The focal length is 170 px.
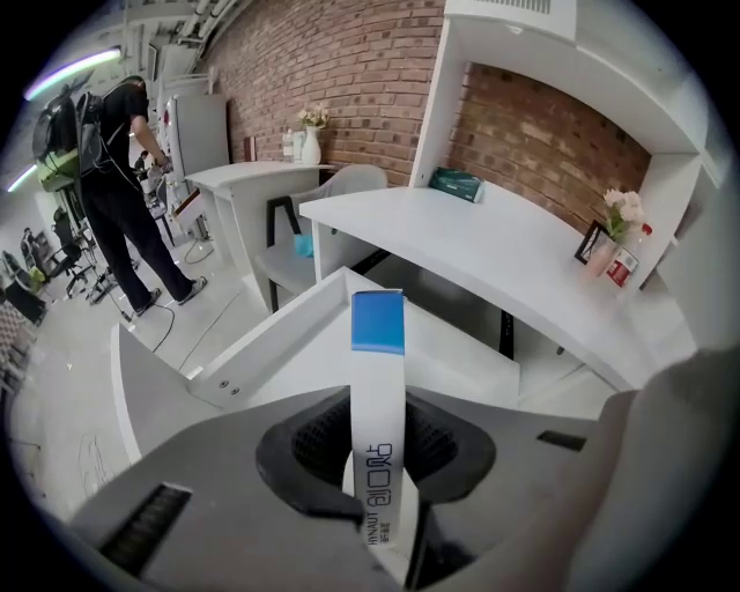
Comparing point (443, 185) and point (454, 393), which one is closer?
point (454, 393)

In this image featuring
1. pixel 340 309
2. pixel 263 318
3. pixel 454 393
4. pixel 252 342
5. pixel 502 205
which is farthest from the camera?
pixel 263 318

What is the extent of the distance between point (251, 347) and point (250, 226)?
69.4 cm

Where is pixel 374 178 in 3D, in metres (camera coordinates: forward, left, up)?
(0.658, -0.014, 0.499)

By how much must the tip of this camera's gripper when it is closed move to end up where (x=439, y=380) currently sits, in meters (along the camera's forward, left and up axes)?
(0.161, -0.111, -0.092)

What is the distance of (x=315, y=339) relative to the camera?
300 mm

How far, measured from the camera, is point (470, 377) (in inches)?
10.58

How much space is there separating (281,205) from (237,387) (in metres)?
0.739

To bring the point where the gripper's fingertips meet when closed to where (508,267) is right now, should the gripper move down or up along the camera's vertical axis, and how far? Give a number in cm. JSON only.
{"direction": "up", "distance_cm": 8.6}

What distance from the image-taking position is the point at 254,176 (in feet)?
1.781

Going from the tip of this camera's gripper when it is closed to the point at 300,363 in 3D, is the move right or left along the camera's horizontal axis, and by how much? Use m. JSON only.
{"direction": "left", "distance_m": 0.123}

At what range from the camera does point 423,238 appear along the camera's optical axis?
0.180 m

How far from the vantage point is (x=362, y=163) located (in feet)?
2.501

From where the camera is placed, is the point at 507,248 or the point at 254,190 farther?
the point at 254,190

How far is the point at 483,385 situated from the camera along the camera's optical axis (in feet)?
0.828

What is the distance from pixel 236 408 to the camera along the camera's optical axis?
7.70 inches

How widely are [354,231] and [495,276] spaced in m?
0.154

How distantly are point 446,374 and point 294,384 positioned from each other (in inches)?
10.06

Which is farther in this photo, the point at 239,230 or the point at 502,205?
the point at 239,230

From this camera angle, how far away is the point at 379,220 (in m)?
0.201

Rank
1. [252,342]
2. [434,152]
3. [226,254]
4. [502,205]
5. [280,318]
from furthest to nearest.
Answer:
[226,254]
[502,205]
[434,152]
[280,318]
[252,342]

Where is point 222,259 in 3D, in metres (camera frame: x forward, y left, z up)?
(1.285, 1.338, 0.333)

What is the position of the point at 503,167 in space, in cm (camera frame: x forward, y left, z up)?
(46.6, -49.4, 48.2)

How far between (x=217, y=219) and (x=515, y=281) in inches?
69.44

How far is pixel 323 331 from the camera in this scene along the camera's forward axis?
1.031 ft

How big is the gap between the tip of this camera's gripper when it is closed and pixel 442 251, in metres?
0.130

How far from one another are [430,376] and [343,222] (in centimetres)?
27.4
